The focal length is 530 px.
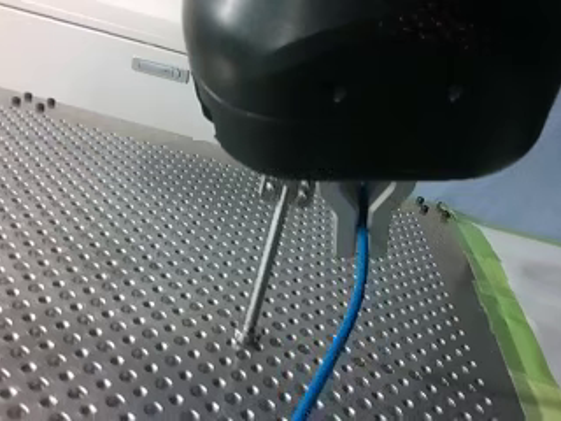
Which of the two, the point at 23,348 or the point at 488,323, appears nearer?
the point at 23,348

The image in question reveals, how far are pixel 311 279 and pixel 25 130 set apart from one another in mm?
367

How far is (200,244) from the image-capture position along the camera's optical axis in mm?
460

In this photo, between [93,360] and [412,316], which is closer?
[93,360]

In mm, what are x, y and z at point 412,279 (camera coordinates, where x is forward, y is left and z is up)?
(496, -125, -66)

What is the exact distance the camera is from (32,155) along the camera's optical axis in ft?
1.800

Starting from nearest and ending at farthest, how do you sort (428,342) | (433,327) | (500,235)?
(428,342) < (433,327) < (500,235)

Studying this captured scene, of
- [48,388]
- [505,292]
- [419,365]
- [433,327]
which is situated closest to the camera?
[48,388]

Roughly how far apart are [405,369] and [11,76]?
1.128 meters

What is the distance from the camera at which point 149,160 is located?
612mm

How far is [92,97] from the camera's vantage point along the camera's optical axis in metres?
1.191

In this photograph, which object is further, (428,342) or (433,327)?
(433,327)

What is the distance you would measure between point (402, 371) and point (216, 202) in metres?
0.268

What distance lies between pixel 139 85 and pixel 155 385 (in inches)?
38.10

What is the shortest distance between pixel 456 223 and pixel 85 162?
0.444 m

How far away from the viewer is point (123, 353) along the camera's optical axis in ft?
1.046

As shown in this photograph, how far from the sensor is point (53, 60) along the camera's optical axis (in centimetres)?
116.8

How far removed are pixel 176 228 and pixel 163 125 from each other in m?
0.767

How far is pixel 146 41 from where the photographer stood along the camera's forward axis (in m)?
1.139

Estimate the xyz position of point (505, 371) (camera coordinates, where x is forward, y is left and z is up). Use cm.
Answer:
(39.3, -17.2, -12.2)

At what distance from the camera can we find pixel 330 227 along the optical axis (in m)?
0.561

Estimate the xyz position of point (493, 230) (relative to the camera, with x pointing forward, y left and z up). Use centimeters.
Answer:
(70.2, -28.7, -2.7)

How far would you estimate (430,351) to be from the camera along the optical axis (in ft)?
1.288
